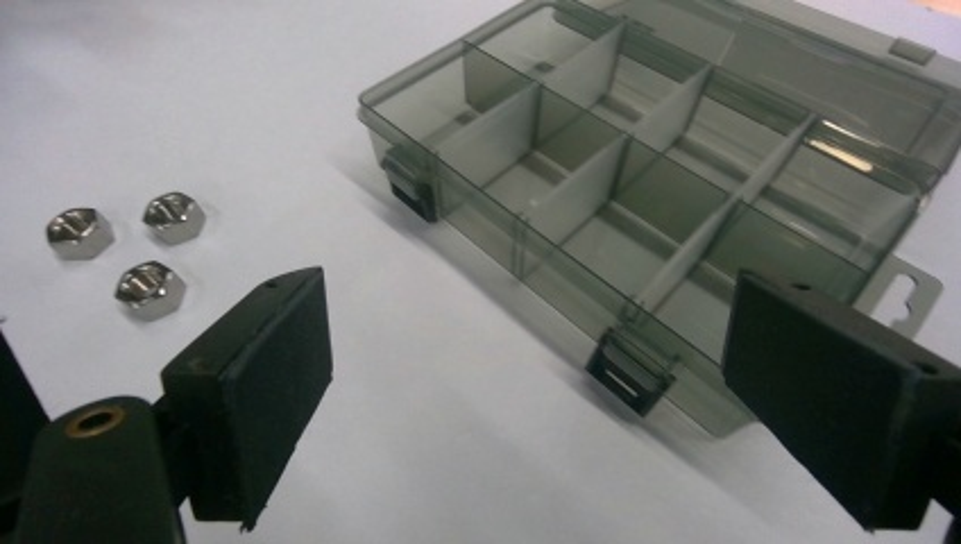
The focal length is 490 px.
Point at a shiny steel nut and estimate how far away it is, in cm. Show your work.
Position in the image: (175, 218)
Edges: (156, 199), (193, 236)
Size in the image = sqrt((193 - 156)**2 + (236 - 199)**2) = 52 px
True size ~ 2.2 cm
Distance from the camera = focal length * true size / size in the image = 490 * 2.2 / 52 = 20.7 cm
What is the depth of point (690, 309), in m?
0.199
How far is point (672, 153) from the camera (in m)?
0.248
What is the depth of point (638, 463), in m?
0.169
